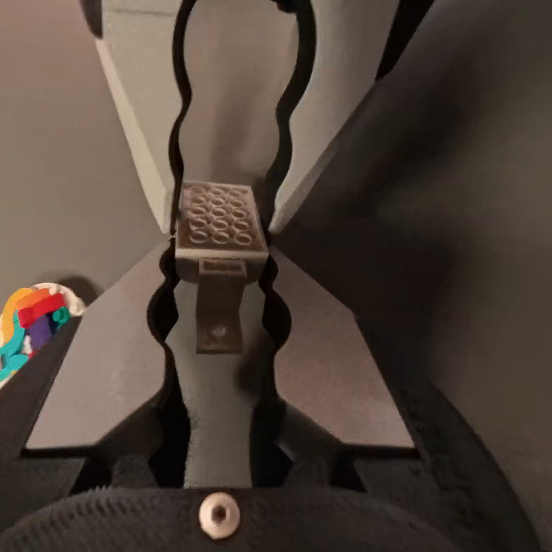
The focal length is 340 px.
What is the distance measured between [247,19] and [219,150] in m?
0.081

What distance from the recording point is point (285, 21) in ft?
0.613

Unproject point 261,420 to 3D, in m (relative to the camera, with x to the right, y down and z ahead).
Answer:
(-0.007, 0.059, 0.138)

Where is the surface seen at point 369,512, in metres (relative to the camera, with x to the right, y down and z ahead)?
(0.013, 0.035, 0.053)

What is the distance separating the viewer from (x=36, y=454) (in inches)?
2.16

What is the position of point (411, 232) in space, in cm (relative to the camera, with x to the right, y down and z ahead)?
(5.1, -1.7, 14.6)

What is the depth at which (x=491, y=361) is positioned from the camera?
130mm

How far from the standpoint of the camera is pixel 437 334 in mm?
135

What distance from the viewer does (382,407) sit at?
74 mm

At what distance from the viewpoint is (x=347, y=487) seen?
0.224 ft

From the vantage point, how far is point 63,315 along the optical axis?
15.6 centimetres

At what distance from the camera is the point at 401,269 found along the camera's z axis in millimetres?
144

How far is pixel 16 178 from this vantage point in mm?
205
